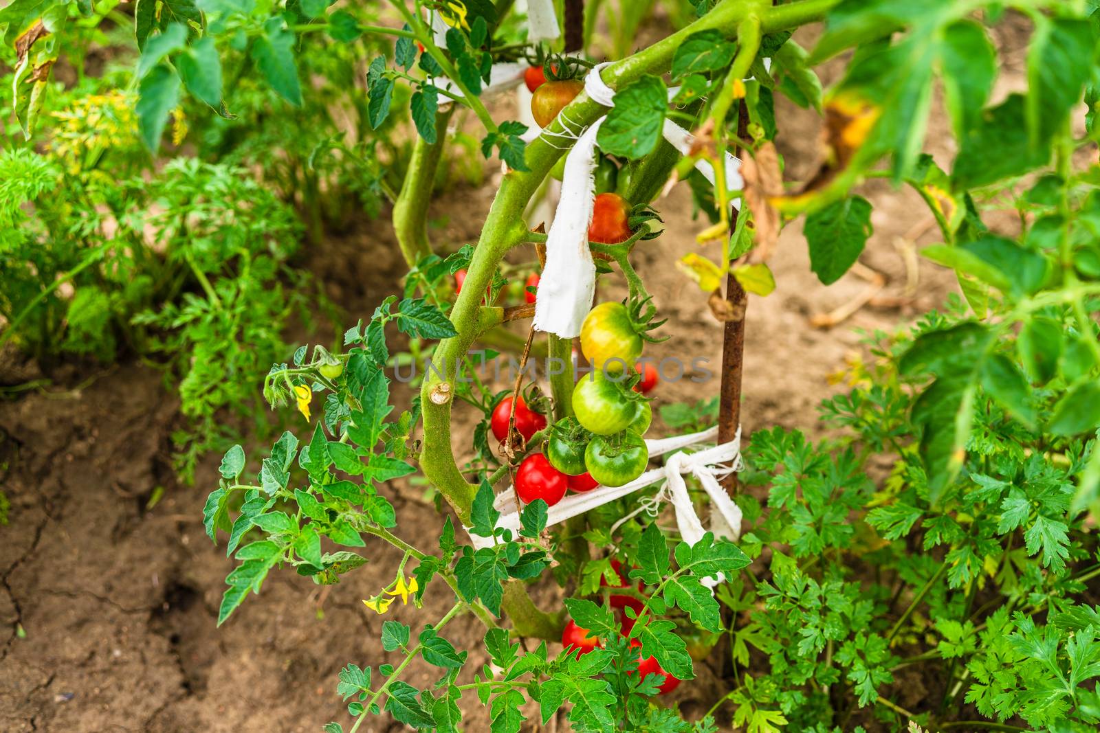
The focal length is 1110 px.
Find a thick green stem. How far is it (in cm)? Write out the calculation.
Position in the image: (419, 192)
Opposite edges: (406, 263), (447, 104)
Span in pixels = √((447 - 406)² + (263 - 104)²) = 164 px
Real span ≈ 12.0 cm
Depth = focal length · real span / span in pixels = 1110 · 12.0 / 164 = 81.2 cm
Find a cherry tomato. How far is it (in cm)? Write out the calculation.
Position in the image: (610, 337)
Opposite edges: (601, 303), (619, 370)
Span in pixels = √((619 - 601)² + (370 - 303)²) = 69 px
Real span ≈ 3.5 cm
Depth = focal length · real span / span in pixels = 1110 · 3.5 / 69 = 56.3 cm
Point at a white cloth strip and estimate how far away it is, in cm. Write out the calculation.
Position in the image: (669, 490)
Opposite edges: (467, 527), (740, 468)
Span in pixels = √((740 - 467)² + (527 - 468)²) = 279 px
Real span ≈ 16.9 cm
Depth = focal length · real span / span in pixels = 1110 · 16.9 / 279 = 67.2 cm
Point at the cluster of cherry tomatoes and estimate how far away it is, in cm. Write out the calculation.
Position in the image: (625, 626)
Opposite edges: (599, 582), (672, 689)
Span in pixels = √((672 - 599)² + (689 - 582)²) = 130 px
Real span ≈ 8.3 cm
Depth = focal length · real span / span in pixels = 1110 · 8.3 / 130 = 70.9 cm
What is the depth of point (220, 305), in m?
0.86
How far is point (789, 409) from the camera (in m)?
0.98
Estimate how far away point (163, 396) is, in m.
0.96
